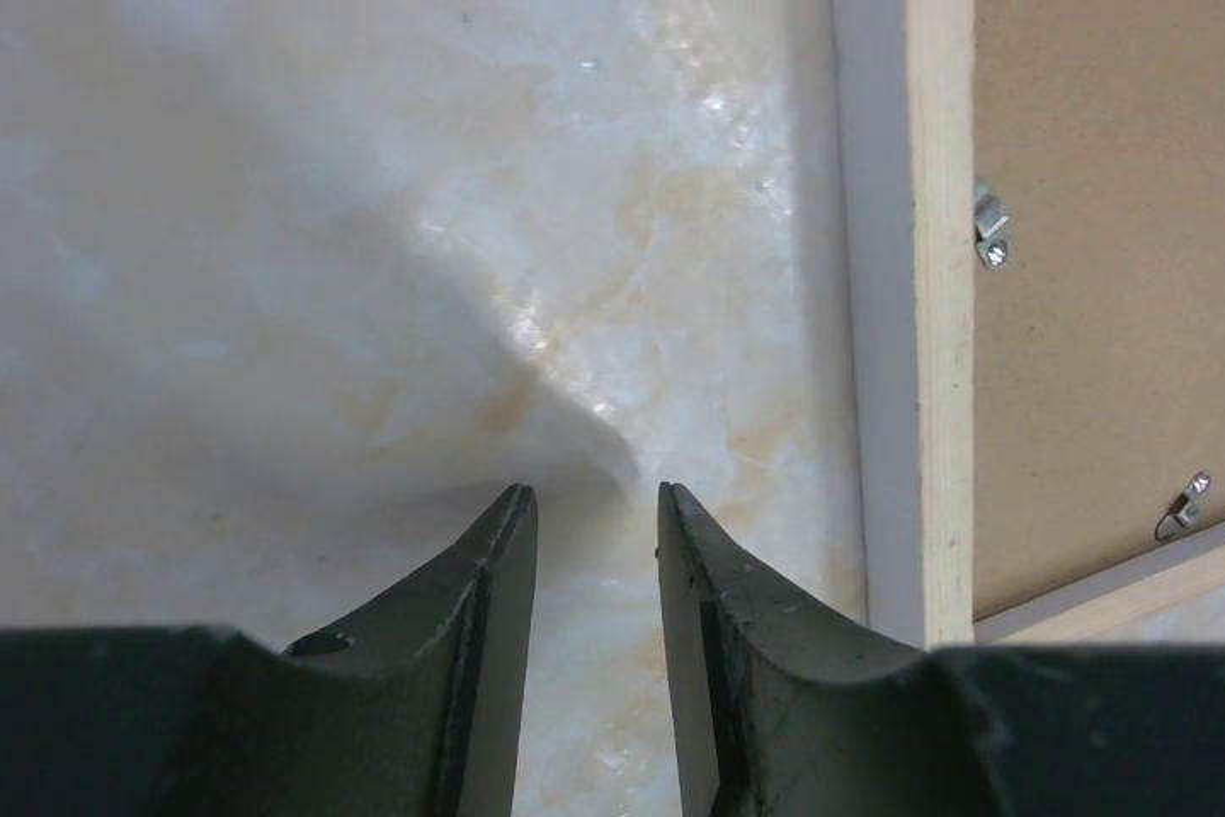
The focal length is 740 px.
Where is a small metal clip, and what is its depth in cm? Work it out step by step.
Location: (1181, 514)
Endpoints: (1162, 540), (1210, 480)
Size in pixels = √((1210 - 1162)² + (540 - 480)²) = 77 px
Real size ≈ 2.2 cm
Depth = focal length × real size / size in pixels = 740 × 2.2 / 77 = 21.1 cm
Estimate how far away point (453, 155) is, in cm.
13.1
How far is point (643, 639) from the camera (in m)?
0.173
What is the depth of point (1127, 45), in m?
0.165
